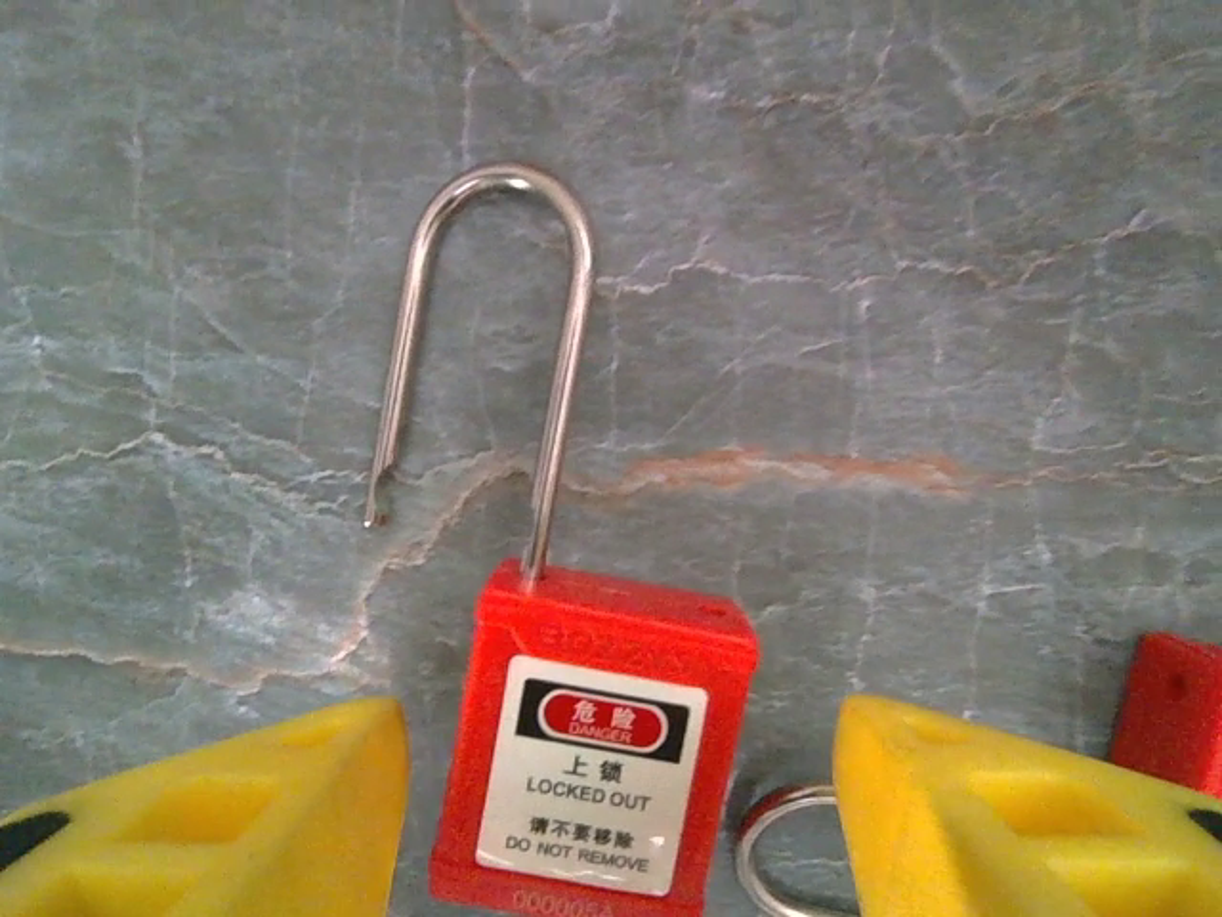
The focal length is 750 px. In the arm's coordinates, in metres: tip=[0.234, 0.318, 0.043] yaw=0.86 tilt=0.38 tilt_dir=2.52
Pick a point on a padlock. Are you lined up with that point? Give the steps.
Padlock: at (598, 660)
Going straight down, the gripper lands at: (622, 717)
Offset right in the image ≈ -0.004 m
Offset up in the image ≈ 0.007 m
Image right, in the arm's axes = (cos(yaw), sin(yaw)) = (cos(0.86), sin(0.86)) = (0.652, 0.758)
Image up, in the arm's axes = (-sin(yaw), cos(yaw)) = (-0.758, 0.652)
Move = offset right × image right + offset up × image up = -0.004 × (0.652, 0.758) + 0.007 × (-0.758, 0.652) = (-0.008, 0.002) m
Target = tip + move = (0.234, 0.318) + (-0.008, 0.002) = (0.226, 0.320) m
Length of the move = √((-0.008)² + 0.002²) = 0.008 m
Lined up (within 0.02 m)? 0.008 < 0.02, so yes
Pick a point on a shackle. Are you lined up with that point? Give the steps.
Shackle: at (558, 381)
Going straight down, the gripper lands at: (622, 717)
Offset right in the image ≈ -0.010 m
Offset up in the image ≈ 0.044 m
Image right, in the arm's axes = (cos(yaw), sin(yaw)) = (cos(0.86), sin(0.86)) = (0.652, 0.758)
Image up, in the arm's axes = (-sin(yaw), cos(yaw)) = (-0.758, 0.652)
Move = offset right × image right + offset up × image up = -0.010 × (0.652, 0.758) + 0.044 × (-0.758, 0.652) = (-0.040, 0.021) m
Target = tip + move = (0.234, 0.318) + (-0.040, 0.021) = (0.194, 0.339) m
Length of the move = √((-0.040)² + 0.021²) = 0.045 m
Lined up (within 0.02 m)? 0.045 ≥ 0.02, so no
